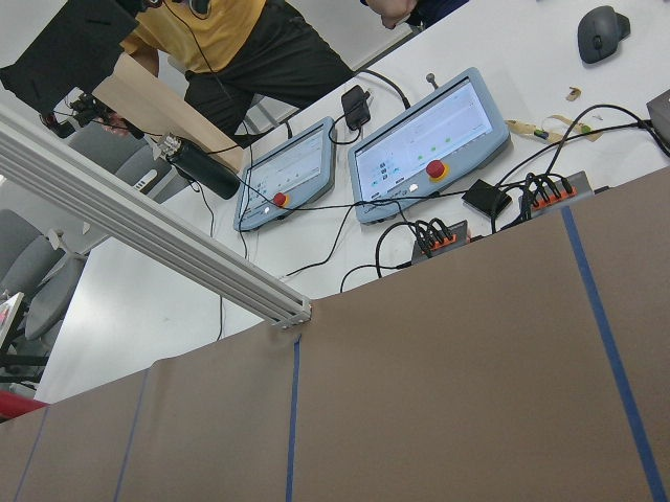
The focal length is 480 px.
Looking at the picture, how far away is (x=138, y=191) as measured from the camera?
539 mm

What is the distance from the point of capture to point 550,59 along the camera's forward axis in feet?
2.67

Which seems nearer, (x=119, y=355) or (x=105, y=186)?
(x=105, y=186)

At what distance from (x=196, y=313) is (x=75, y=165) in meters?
0.69

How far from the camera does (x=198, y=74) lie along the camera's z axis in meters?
1.60

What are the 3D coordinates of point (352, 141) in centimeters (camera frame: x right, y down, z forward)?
(3.4, -23.2, 104.0)

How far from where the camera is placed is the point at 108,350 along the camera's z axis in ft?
4.33

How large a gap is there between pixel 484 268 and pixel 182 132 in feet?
3.04

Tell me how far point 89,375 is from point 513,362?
47.53 inches

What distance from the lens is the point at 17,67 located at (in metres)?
1.11

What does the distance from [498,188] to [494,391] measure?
352mm

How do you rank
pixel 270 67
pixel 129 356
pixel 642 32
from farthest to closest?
pixel 270 67 > pixel 129 356 > pixel 642 32

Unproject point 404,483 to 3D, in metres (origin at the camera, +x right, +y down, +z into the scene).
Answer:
(0.072, 0.248, 0.512)

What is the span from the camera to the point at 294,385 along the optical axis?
678 millimetres

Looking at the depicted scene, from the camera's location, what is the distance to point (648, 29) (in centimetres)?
71.9

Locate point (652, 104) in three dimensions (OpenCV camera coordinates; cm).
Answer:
(38.1, -17.5, 58.0)

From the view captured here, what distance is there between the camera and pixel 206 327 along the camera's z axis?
1076mm

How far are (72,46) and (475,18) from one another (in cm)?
86.3

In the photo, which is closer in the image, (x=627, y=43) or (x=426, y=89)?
(x=627, y=43)

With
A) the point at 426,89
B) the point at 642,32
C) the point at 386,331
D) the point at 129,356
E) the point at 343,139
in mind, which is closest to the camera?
the point at 386,331

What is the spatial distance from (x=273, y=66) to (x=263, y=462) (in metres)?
1.24

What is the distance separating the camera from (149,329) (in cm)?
123.5

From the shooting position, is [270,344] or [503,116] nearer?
[270,344]
